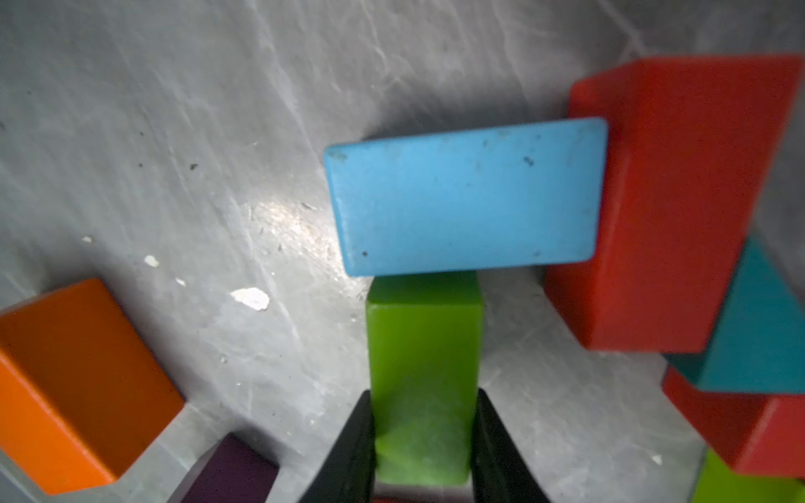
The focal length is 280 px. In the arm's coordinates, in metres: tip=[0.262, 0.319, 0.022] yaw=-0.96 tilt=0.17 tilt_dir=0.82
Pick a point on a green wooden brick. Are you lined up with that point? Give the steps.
Green wooden brick: at (423, 309)
Where the gripper would land: (411, 407)
Offset right in the picture ≈ 0.004 m
Offset up in the picture ≈ 0.044 m
Picture right, in the arm's axes = (cos(yaw), sin(yaw)) = (cos(-0.96), sin(-0.96)) = (0.574, -0.819)
Picture up, in the arm's axes = (-sin(yaw), cos(yaw)) = (0.819, 0.574)
Move = offset right × picture right + offset up × picture up = 0.004 × (0.574, -0.819) + 0.044 × (0.819, 0.574) = (0.038, 0.022) m
Target = tip + move = (0.262, 0.319) + (0.038, 0.022) = (0.300, 0.341) m
Length of the move = √(0.038² + 0.022²) = 0.044 m
Lined up (within 0.02 m)? 0.044 ≥ 0.02, so no
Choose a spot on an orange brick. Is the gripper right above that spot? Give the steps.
Orange brick: at (90, 399)
Where the gripper would land: (411, 407)
Offset right in the picture ≈ -0.107 m
Offset up in the picture ≈ 0.003 m
Picture right, in the arm's axes = (cos(yaw), sin(yaw)) = (cos(-0.96), sin(-0.96)) = (0.574, -0.819)
Picture up, in the arm's axes = (-sin(yaw), cos(yaw)) = (0.819, 0.574)
Move = offset right × picture right + offset up × picture up = -0.107 × (0.574, -0.819) + 0.003 × (0.819, 0.574) = (-0.059, 0.089) m
Target = tip + move = (0.262, 0.319) + (-0.059, 0.089) = (0.203, 0.408) m
Length of the move = √((-0.059)² + 0.089²) = 0.107 m
Lined up (within 0.02 m)? 0.107 ≥ 0.02, so no
